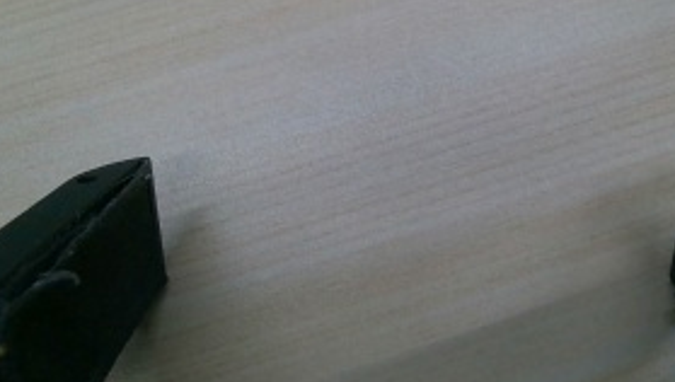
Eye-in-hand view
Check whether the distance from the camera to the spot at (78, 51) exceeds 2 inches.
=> yep
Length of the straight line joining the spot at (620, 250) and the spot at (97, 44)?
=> about 4.5 inches
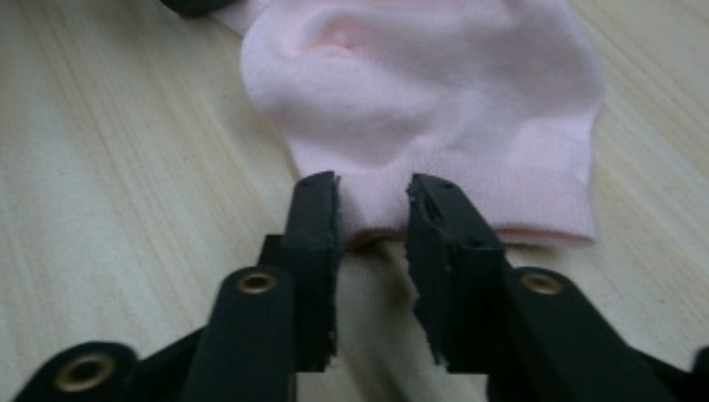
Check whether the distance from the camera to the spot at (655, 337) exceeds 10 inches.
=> nope
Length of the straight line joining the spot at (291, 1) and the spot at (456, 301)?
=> about 3.6 inches
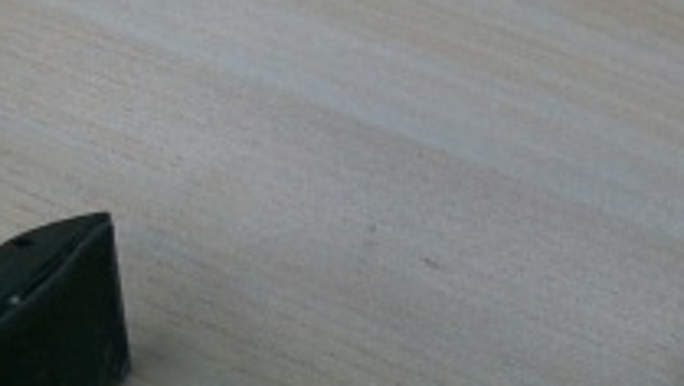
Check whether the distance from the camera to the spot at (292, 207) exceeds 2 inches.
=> yep
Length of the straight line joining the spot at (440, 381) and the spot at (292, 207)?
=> about 1.4 inches
